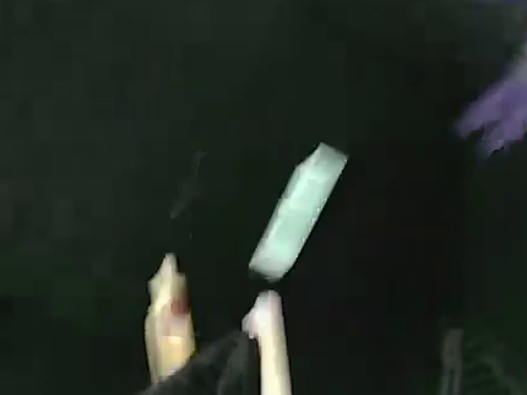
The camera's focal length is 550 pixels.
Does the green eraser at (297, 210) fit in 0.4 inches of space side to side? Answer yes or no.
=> no
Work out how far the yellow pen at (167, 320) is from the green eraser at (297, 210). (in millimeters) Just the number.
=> 77
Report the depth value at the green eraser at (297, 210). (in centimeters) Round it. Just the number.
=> 26
